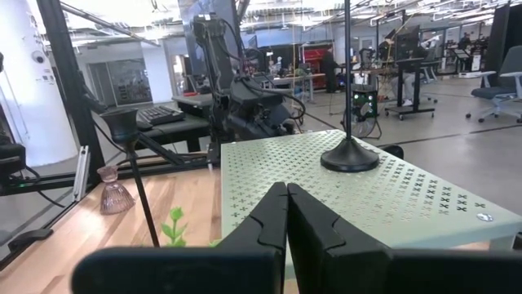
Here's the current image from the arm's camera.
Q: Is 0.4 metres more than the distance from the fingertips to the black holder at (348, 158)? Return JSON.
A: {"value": true}
